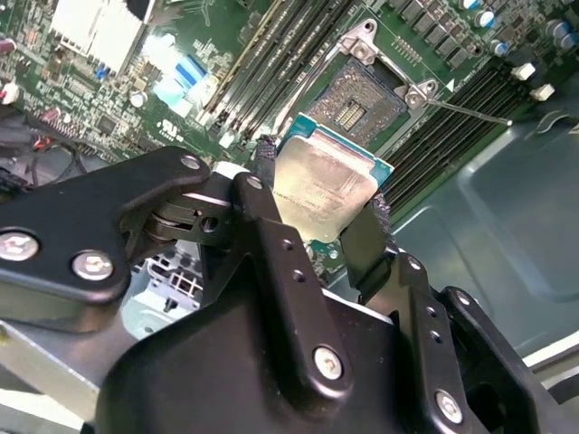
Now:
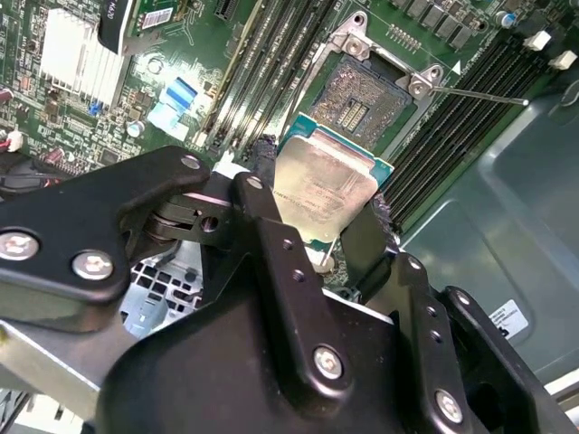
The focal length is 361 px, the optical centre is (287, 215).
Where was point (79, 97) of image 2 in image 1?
[85, 59]
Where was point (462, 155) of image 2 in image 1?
[444, 167]
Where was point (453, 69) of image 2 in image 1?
[447, 85]
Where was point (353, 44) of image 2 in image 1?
[360, 49]
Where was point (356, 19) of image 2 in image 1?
[367, 26]
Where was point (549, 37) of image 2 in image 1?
[534, 69]
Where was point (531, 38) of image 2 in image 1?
[518, 68]
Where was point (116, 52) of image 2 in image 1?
[142, 20]
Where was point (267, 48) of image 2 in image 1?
[280, 40]
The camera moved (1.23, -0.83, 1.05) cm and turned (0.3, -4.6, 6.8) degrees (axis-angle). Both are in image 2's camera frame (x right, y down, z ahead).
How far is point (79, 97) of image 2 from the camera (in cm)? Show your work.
Same point in image 1: (85, 59)
Lens distortion: small
With the camera's turn undone = (85, 59) rotated by (-0.3, 4.6, -6.8) degrees = (106, 90)
Shift in x = 106 - 79 = 27 px
Pixels from centre = 106 - 287 = -181 px
Depth = (focal length * move right - pixels from centre * move ahead) / shift = (361 * 1.23 - (-181) * 1.05) / 27 = (444.03 - (-190.05)) / 27 = 634.08 / 27 = 23.5 cm
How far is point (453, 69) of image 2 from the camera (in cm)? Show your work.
Same point in image 1: (447, 85)
Lens distortion: small
With the camera's turn undone = (447, 85) rotated by (-0.3, 4.6, -6.8) degrees = (465, 62)
Shift in x = 465 - 453 = 12 px
Pixels from centre = 465 - 287 = 178 px
Depth = (focal length * move right - pixels from centre * move ahead) / shift = (361 * 1.23 - 178 * 1.05) / 12 = (444.03 - 186.9) / 12 = 257.13 / 12 = 21.4 cm
